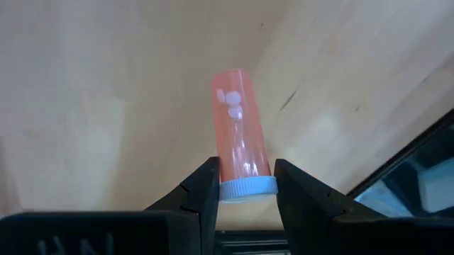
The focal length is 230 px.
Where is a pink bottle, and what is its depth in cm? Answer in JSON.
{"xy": [248, 181], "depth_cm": 9.1}
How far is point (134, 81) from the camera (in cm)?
18.7
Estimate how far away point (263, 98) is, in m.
0.226
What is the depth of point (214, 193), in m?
0.080
